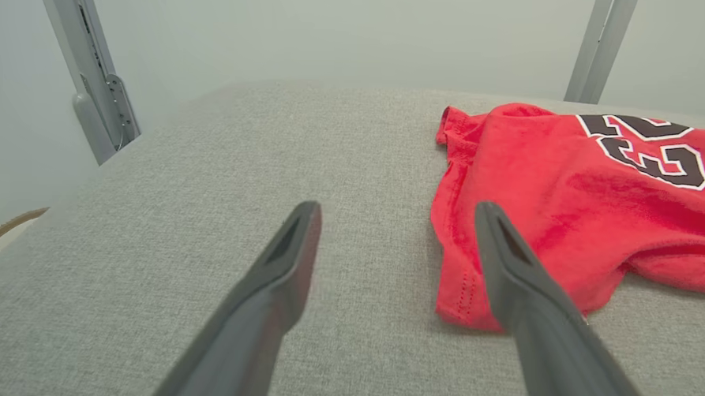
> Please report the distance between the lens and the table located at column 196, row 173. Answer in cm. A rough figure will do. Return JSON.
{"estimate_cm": 33}
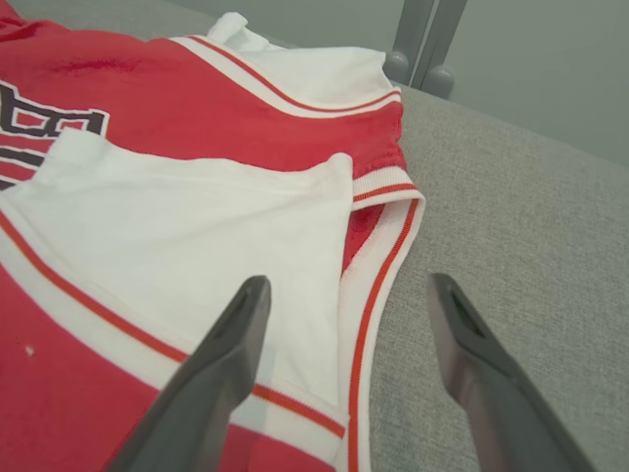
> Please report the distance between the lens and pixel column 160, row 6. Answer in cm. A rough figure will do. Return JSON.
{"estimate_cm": 33}
